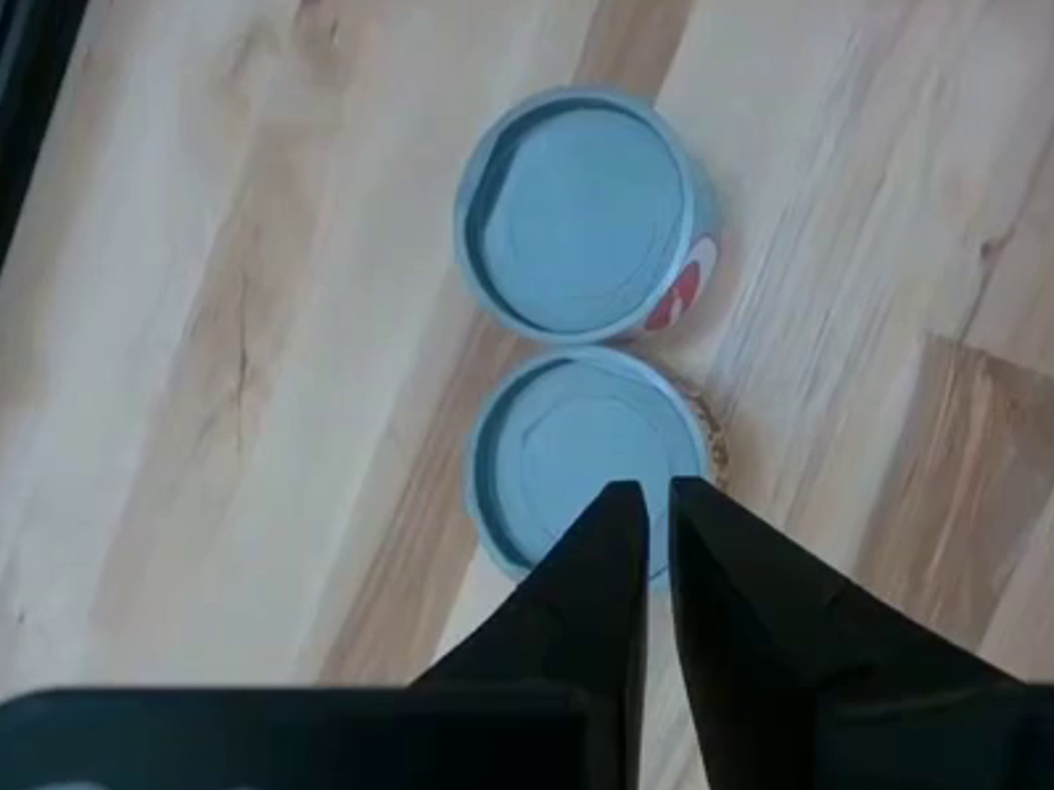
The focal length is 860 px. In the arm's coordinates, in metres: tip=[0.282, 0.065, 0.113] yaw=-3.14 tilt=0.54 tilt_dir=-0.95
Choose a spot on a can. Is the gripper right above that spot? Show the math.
Can: at (590, 223)
Going straight down, the gripper lands at: (767, 477)
Offset right in the picture ≈ -0.042 m
Offset up in the picture ≈ 0.067 m
Picture right, in the arm's axes = (cos(yaw), sin(yaw)) = (cos(-3.14), sin(-3.14)) = (-1.000, -0.002)
Picture up, in the arm's axes = (-sin(yaw), cos(yaw)) = (0.002, -1.000)
Move = offset right * picture right + offset up * picture up = -0.042 * (-1.000, -0.002) + 0.067 * (0.002, -1.000) = (0.042, -0.067) m
Target = tip + move = (0.282, 0.065) + (0.042, -0.067) = (0.324, -0.002) m
Distance to move = sqrt(0.042^2 + (-0.067)^2) = 0.079 m
Lined up (within 0.02 m)? 0.079 >= 0.02, so no
